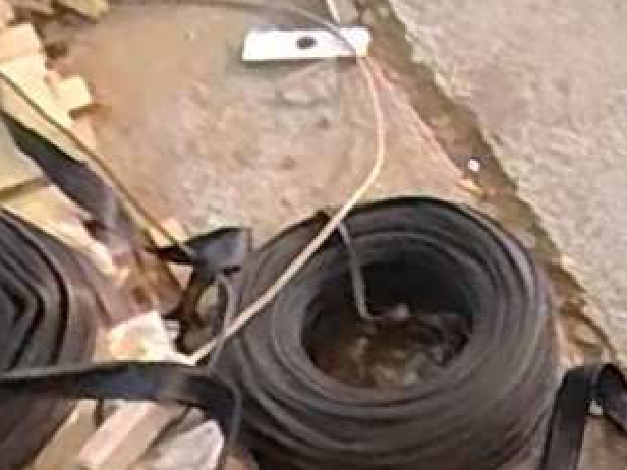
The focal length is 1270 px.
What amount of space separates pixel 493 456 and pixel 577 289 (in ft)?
0.953

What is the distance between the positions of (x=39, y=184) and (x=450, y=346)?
578mm

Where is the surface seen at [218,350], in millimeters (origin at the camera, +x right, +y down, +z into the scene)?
(-108, 134, 1527)

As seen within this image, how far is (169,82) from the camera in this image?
6.613 feet

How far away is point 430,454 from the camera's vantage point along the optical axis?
1506 millimetres

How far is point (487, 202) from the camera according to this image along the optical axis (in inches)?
71.03

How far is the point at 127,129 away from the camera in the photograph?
1.964 metres

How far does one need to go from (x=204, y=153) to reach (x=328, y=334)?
0.447 metres

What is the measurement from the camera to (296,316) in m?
1.576

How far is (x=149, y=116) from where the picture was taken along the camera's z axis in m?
2.002

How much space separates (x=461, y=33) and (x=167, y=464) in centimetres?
86.6

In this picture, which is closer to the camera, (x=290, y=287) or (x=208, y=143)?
(x=290, y=287)

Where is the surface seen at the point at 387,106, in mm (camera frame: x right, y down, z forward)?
(111, -193, 1913)

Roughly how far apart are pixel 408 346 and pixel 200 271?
12.62 inches

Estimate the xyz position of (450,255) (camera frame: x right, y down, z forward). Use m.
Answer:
(0.174, 0.026, 1.616)

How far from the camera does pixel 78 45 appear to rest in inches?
81.20

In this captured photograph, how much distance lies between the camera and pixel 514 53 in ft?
6.467

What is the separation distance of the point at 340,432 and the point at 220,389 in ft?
0.481

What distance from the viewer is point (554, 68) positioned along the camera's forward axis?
1.915 metres
